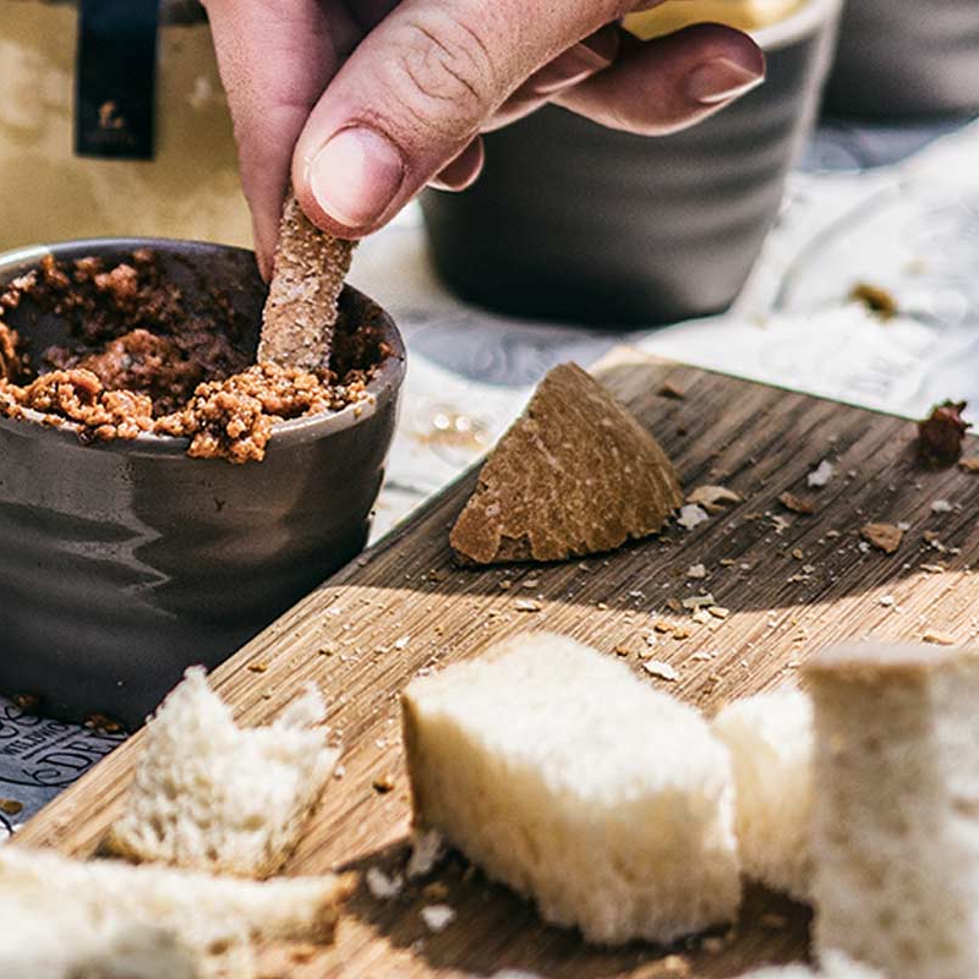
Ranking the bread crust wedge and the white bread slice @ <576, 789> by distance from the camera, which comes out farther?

the bread crust wedge

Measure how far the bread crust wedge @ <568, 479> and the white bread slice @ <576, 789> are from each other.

10.3 centimeters

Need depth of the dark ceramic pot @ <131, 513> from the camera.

44.4 centimeters

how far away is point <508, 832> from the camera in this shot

39.9 centimeters

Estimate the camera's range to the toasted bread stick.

47.0 centimeters

